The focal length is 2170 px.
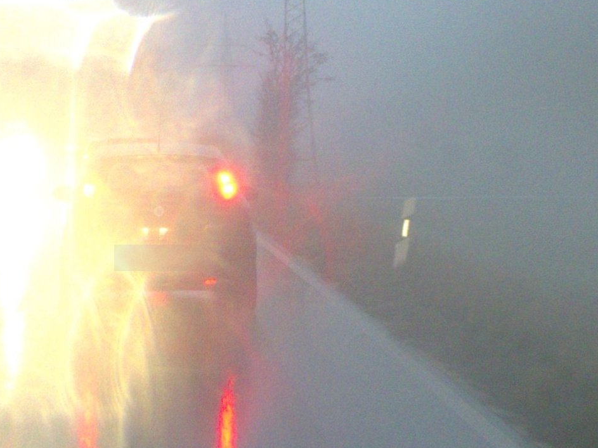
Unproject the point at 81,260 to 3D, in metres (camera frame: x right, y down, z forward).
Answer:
(-1.74, 0.29, 17.34)

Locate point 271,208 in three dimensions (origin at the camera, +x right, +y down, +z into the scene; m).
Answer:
(-0.22, -0.12, 17.34)

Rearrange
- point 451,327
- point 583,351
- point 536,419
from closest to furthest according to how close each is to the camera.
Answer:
point 536,419 → point 583,351 → point 451,327

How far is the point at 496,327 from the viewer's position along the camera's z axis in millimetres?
16856

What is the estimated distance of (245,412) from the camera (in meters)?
17.4

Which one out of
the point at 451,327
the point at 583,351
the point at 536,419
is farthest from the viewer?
the point at 451,327

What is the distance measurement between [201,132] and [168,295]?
4.39 ft

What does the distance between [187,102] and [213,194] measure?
0.76m

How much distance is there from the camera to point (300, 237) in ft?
56.9

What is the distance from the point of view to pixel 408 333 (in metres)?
16.7

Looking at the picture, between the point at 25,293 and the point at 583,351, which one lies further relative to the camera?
the point at 25,293

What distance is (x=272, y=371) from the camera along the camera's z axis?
17439 millimetres

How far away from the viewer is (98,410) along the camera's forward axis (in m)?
17.2

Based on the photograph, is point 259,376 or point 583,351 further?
point 259,376

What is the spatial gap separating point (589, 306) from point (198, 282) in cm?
309

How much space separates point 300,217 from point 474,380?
3.36 metres

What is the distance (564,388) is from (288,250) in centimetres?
545

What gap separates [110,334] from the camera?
56.4 ft

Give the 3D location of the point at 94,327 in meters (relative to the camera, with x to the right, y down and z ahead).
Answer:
(-1.61, 0.82, 17.16)

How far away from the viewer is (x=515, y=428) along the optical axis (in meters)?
11.8

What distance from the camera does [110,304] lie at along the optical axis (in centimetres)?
1725

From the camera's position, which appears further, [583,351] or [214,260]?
[214,260]

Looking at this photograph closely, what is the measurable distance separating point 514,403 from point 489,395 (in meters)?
0.80
